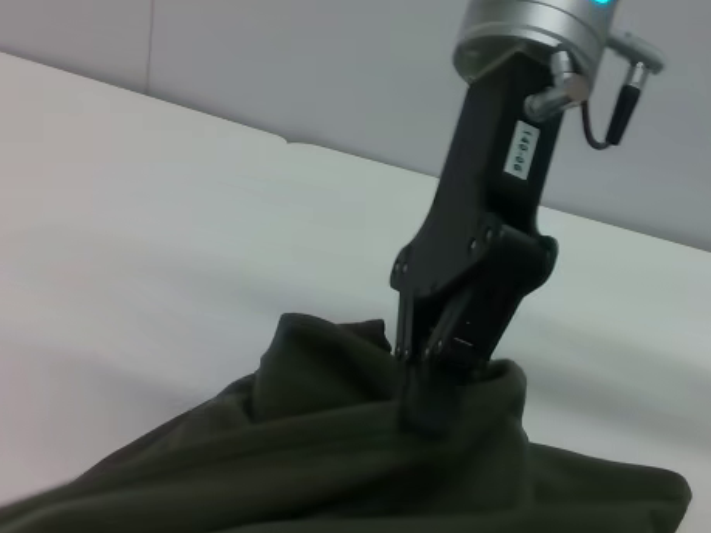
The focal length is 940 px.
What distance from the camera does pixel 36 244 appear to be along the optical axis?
65.7 centimetres

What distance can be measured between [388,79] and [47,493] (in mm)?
621

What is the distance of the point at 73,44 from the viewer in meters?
1.097

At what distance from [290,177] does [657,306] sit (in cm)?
35.4

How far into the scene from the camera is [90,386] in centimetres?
50.1

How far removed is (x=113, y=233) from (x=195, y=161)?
202 mm

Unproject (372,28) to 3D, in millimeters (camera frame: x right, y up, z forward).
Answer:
(17, 237, 933)

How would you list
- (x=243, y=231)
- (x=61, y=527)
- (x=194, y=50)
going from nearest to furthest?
(x=61, y=527) → (x=243, y=231) → (x=194, y=50)

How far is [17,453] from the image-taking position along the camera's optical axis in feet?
1.444

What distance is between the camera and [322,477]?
16.33 inches

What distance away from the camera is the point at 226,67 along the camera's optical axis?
3.346 ft

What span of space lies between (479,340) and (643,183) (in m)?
0.543

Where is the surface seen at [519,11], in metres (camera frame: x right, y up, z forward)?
(0.072, 0.113, 0.414)

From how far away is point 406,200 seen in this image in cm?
87.1

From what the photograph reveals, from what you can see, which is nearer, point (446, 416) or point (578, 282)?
point (446, 416)

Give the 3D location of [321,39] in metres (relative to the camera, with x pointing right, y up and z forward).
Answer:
(-0.035, 0.232, 0.960)

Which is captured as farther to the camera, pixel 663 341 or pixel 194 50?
pixel 194 50

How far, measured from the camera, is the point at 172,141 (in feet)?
3.041

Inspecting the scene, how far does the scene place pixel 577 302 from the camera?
0.702m

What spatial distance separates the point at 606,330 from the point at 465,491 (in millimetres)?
270

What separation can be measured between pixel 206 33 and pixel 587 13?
2.196 feet

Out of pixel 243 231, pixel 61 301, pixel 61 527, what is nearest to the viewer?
pixel 61 527

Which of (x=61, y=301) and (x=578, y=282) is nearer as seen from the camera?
(x=61, y=301)
